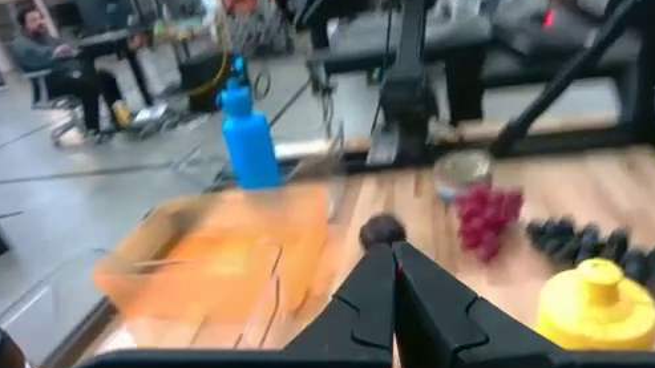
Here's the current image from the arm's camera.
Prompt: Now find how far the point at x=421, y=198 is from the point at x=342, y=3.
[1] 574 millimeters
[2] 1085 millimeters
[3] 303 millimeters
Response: 3

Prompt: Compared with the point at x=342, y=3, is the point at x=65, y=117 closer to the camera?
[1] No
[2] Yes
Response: 1

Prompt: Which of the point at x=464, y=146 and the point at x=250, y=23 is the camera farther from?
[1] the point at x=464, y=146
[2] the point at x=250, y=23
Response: 2

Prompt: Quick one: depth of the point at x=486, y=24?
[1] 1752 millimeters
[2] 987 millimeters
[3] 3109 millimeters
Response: 2

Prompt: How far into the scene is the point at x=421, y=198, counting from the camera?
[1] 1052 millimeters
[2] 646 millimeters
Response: 2

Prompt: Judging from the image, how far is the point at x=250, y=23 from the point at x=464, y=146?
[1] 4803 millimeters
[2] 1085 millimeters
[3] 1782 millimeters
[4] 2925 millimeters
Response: 1

